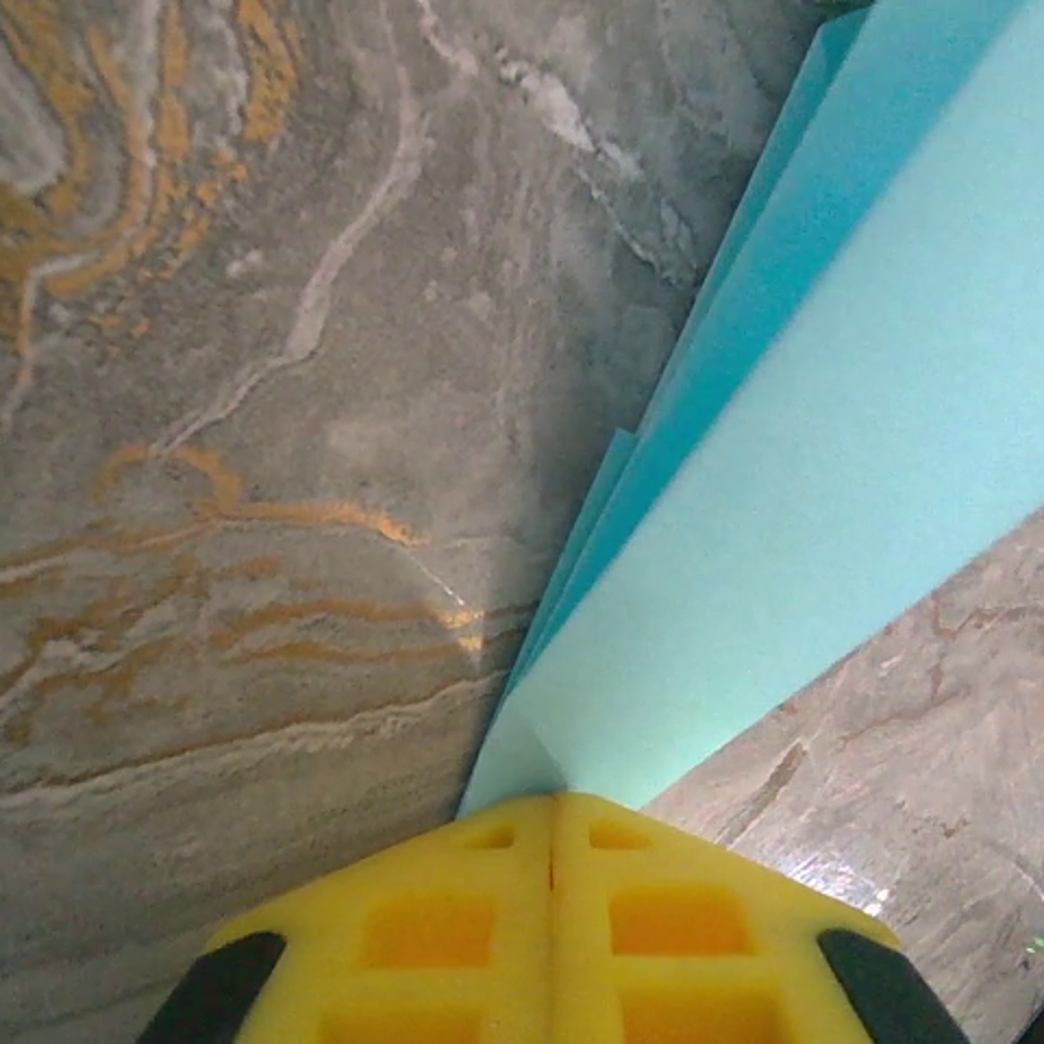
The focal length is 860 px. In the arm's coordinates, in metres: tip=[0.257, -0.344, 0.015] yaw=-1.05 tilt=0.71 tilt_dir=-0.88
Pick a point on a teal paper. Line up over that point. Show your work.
Teal paper: pixel (1012, 314)
Spot straight below the gripper: (535, 836)
Offset right in the image ≈ 0.027 m
Offset up in the image ≈ 0.056 m
Image right, in the arm's axes = (cos(yaw), sin(yaw)) = (cos(-1.05), sin(-1.05)) = (0.498, -0.867)
Image up, in the arm's axes = (-sin(yaw), cos(yaw)) = (0.867, 0.498)
Move = offset right × image right + offset up × image up = 0.027 × (0.498, -0.867) + 0.056 × (0.867, 0.498) = (0.062, 0.004) m
Target = tip + move = (0.257, -0.344) + (0.062, 0.004) = (0.319, -0.340) m
Length of the move = √(0.062² + 0.004²) = 0.062 m
Already lined up (within 0.02 m)? 0.062 ≥ 0.02, so no
